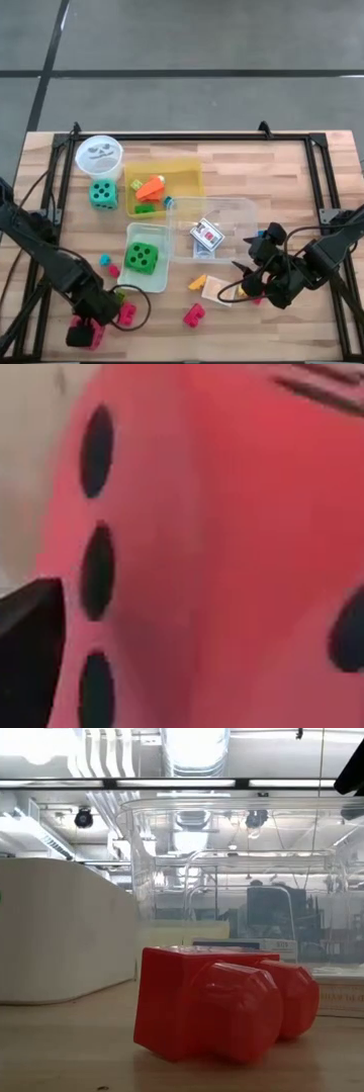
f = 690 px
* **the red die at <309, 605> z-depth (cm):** 8
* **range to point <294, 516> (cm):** 9
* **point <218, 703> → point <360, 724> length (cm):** 2
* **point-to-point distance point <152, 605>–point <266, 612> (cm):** 2
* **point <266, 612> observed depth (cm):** 9
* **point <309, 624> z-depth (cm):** 9
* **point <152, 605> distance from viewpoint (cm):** 10
